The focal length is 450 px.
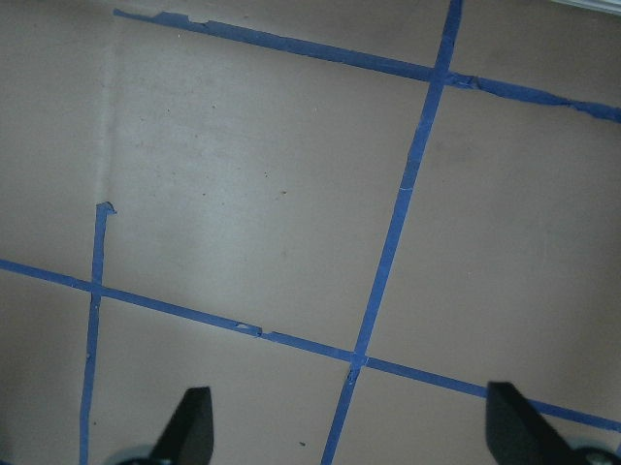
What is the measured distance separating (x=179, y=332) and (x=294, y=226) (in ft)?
0.49

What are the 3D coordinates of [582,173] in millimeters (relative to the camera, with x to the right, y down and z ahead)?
(196, -42, 327)

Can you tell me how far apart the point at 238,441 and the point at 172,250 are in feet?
0.65

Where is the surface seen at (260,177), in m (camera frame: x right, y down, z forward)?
(-0.043, -0.044, 0.361)

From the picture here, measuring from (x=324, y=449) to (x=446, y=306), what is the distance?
18.3 cm

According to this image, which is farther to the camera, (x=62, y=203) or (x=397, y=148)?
(x=62, y=203)

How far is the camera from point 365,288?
1.226 ft

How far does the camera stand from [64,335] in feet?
1.41

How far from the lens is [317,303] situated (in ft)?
1.26

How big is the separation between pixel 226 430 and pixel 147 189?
24.1 cm

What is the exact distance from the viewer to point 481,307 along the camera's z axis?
36.5 centimetres

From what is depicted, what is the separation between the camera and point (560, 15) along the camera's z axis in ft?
0.99

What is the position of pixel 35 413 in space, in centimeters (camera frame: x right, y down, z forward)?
(-28.7, 18.7, 46.0)

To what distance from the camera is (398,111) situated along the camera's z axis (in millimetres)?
333

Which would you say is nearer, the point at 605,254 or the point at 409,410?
the point at 605,254

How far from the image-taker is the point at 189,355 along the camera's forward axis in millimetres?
414

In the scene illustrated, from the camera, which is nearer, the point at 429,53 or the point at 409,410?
the point at 429,53

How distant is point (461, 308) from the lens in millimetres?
367

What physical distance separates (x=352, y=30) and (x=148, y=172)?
7.77 inches

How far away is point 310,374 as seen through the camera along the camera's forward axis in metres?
0.40

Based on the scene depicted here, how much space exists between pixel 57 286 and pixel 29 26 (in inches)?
8.76
